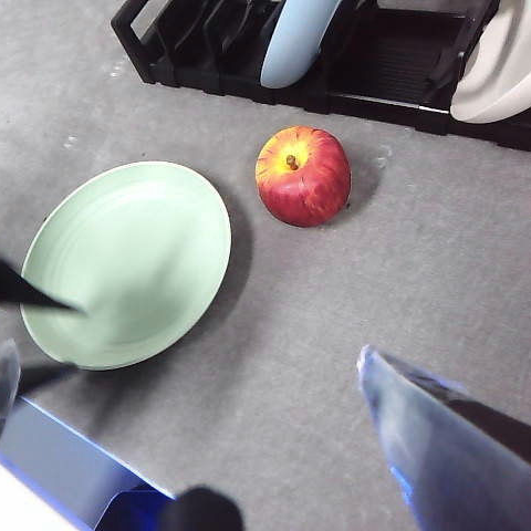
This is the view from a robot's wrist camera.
**Question:** would the green plate at (134,260) be more than 0.37 meters across
Options: Yes | No
**Answer:** No

**Question:** would the apple at (304,176) be more than 0.15 meters across
Options: No | Yes
**Answer:** No

**Question:** The green plate at (134,260) is how far from the camera?
Options: 0.452 meters | 0.278 meters
**Answer:** 0.452 meters

**Question:** Any idea how far the rack at (383,77) is from the green plate at (134,260)?
Options: 0.191 meters | 0.135 meters | 0.271 meters
**Answer:** 0.271 meters

